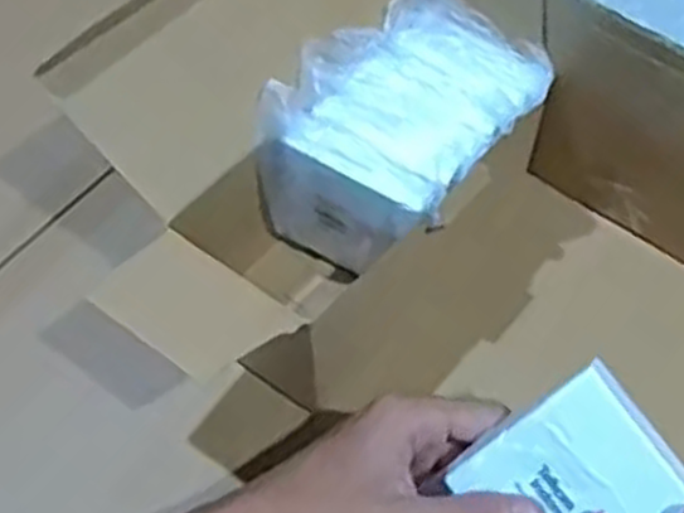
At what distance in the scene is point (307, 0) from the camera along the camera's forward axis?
0.56m

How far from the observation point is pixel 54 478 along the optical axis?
51.5 centimetres

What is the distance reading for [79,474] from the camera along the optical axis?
515mm

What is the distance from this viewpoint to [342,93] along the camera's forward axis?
20.25 inches

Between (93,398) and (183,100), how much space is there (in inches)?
6.51

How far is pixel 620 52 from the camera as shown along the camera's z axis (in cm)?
51.2

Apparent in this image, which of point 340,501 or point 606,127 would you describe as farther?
point 606,127

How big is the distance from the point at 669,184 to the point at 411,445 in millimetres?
240

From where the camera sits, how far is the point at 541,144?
0.59 m

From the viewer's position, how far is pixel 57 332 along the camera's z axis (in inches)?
21.84

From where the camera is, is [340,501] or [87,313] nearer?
[340,501]

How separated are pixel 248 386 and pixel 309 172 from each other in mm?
120

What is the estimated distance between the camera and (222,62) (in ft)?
1.77

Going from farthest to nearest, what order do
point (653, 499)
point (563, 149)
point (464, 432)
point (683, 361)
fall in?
point (683, 361), point (563, 149), point (464, 432), point (653, 499)

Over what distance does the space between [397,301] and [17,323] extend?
0.682 feet

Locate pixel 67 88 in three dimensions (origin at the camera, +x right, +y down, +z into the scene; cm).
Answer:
(-12.9, -8.0, 47.6)

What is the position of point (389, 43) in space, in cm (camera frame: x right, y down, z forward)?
(2.7, -11.9, 54.1)

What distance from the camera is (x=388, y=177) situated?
498 millimetres

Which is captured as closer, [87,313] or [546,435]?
[546,435]

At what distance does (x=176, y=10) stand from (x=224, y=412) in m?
0.21

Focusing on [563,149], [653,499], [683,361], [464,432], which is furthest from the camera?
[683,361]

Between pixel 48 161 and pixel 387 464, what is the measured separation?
0.32m

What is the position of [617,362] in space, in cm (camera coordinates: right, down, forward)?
(22.6, 8.7, 77.7)
